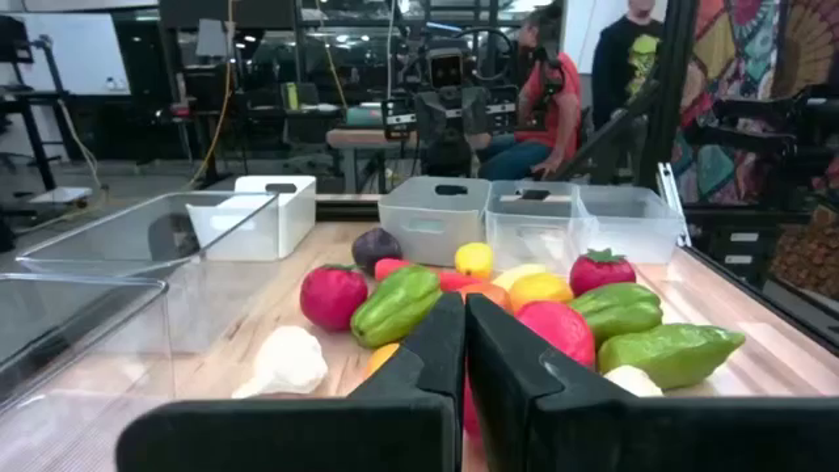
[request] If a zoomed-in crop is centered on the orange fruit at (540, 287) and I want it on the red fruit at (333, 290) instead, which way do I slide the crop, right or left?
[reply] left
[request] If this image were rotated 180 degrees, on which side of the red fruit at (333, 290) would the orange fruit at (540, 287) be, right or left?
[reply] left
